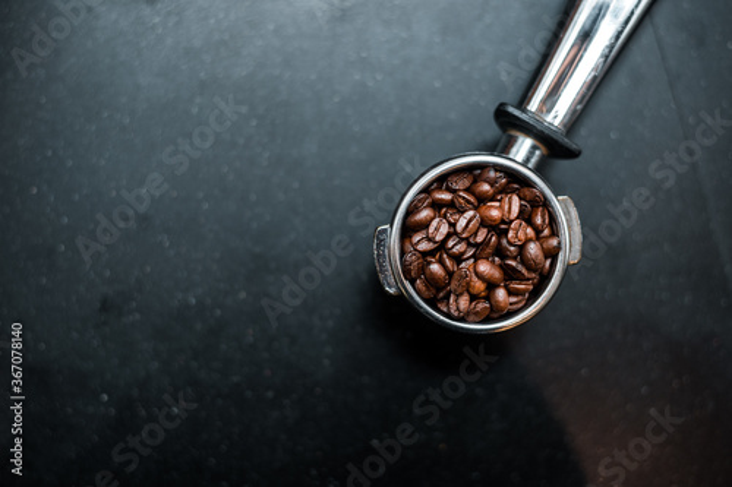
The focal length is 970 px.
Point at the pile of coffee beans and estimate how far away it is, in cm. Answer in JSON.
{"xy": [477, 244], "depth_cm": 36.3}
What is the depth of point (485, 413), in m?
0.43
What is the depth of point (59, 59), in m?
0.44
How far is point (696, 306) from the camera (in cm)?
43.2
